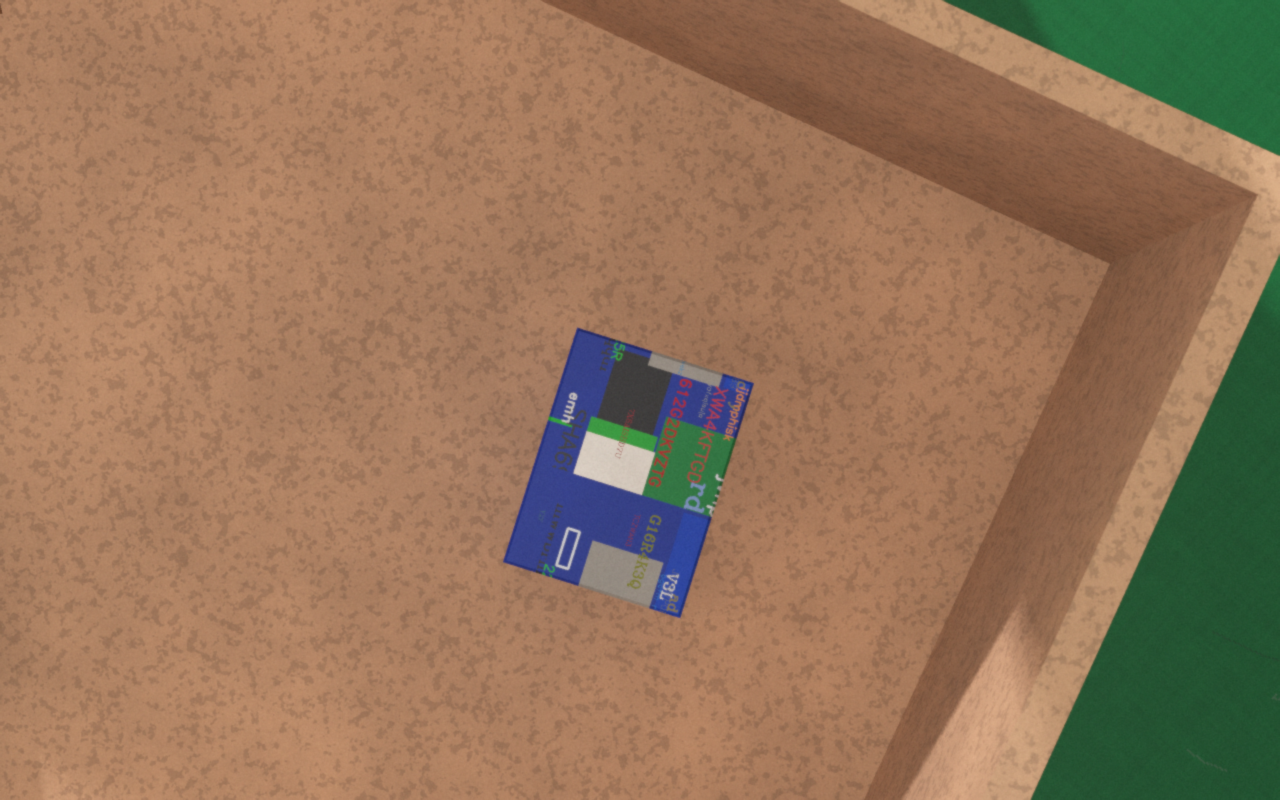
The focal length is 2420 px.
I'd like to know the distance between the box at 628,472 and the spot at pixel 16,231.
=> 198 millimetres.
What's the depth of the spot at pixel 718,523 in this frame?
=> 696 millimetres.
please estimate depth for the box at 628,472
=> 643 millimetres.
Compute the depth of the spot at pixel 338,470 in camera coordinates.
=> 696 millimetres.
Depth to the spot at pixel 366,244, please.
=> 699 millimetres.
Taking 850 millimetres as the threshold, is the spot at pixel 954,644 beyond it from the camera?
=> No.
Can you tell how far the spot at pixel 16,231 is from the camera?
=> 699 millimetres.
